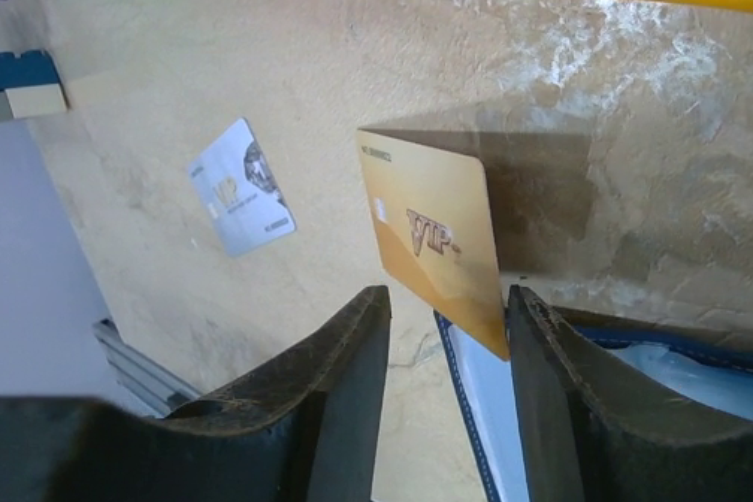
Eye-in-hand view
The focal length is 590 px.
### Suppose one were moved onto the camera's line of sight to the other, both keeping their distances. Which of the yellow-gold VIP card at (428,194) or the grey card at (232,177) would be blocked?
the grey card

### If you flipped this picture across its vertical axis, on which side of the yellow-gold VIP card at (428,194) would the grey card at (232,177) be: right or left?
right

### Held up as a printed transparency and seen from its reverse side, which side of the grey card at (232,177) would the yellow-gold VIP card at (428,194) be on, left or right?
left

